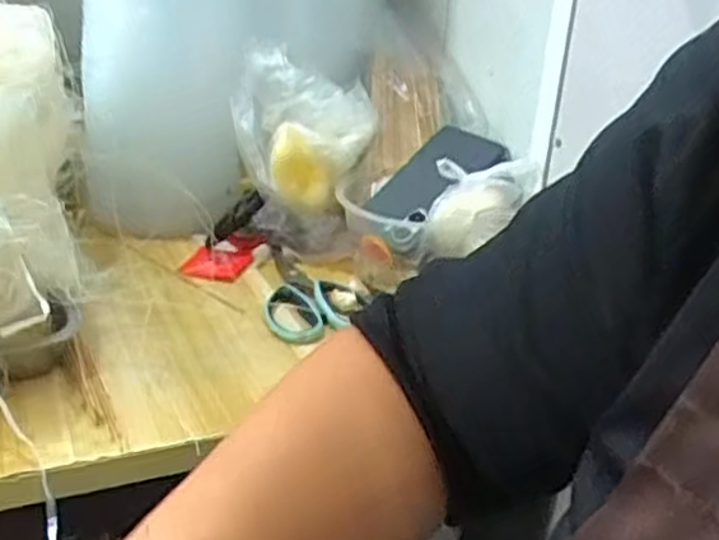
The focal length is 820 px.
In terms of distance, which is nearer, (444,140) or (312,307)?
(312,307)

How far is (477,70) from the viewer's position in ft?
2.689

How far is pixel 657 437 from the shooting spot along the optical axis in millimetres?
240

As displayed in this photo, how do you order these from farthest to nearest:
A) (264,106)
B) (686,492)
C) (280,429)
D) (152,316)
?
(264,106) > (152,316) > (280,429) > (686,492)

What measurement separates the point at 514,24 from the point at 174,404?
1.600 ft

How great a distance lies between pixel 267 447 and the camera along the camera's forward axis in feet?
1.062

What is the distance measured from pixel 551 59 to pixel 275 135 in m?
0.271

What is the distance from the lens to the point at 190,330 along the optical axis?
0.702 metres

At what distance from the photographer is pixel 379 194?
789mm

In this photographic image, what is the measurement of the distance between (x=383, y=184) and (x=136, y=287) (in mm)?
262

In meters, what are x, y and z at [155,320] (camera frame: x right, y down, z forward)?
(-0.174, 0.043, 0.691)

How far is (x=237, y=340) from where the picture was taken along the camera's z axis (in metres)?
0.704

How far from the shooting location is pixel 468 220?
0.742 meters

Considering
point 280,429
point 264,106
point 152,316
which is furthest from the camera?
point 264,106

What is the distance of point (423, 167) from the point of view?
0.805 meters

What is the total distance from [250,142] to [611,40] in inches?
14.24

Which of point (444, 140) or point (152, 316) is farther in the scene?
point (444, 140)

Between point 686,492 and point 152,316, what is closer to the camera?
point 686,492

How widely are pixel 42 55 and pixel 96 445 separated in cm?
37.0

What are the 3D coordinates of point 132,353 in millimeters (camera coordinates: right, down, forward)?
(-189, 69, 673)

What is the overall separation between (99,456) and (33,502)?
5.3 centimetres

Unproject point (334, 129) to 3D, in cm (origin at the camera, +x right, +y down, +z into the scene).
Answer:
(-2.6, -14.1, 81.8)

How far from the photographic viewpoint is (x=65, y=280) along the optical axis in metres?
0.621
